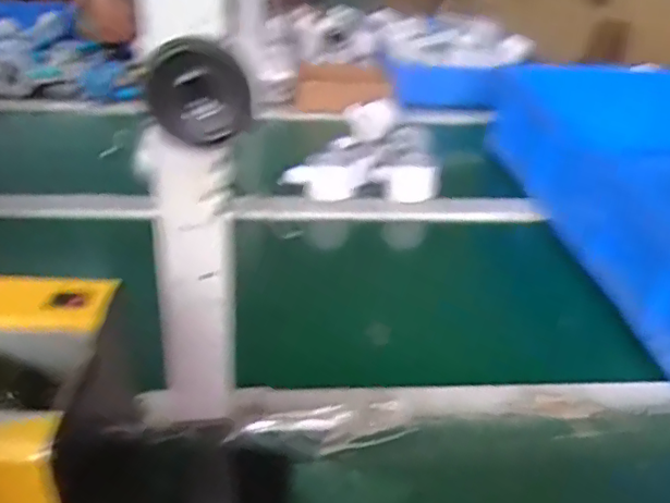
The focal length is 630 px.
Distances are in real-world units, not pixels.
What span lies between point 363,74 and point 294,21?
0.169m

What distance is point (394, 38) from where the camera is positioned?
127.4 centimetres

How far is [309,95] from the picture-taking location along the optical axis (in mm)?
1116

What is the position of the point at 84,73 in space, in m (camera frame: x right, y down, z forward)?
(-0.444, -0.316, 1.110)

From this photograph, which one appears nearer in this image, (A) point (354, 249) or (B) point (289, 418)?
(B) point (289, 418)

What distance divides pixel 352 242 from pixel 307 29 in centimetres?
52.9

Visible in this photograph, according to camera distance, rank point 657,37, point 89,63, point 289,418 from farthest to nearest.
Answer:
point 657,37 > point 89,63 > point 289,418

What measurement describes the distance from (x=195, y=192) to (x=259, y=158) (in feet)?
2.512

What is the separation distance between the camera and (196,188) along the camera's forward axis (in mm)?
348

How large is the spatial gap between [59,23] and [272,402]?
1927 mm

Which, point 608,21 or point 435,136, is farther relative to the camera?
point 608,21

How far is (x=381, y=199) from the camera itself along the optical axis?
2.663ft

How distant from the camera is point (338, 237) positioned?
0.802 metres

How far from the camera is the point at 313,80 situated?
1.117 metres

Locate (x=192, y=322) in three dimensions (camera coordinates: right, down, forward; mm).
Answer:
(-92, 46, 402)

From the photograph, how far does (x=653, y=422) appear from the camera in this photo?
48.6cm

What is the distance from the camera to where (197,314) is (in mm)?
401

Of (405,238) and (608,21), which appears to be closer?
(405,238)

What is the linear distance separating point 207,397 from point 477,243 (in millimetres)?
519

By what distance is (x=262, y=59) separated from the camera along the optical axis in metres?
1.012

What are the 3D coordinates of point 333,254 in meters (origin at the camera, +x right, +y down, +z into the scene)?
(-0.001, 0.003, 0.807)

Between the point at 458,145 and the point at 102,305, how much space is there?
0.700 metres

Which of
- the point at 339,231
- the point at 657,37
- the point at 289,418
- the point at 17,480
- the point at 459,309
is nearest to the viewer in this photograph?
the point at 17,480
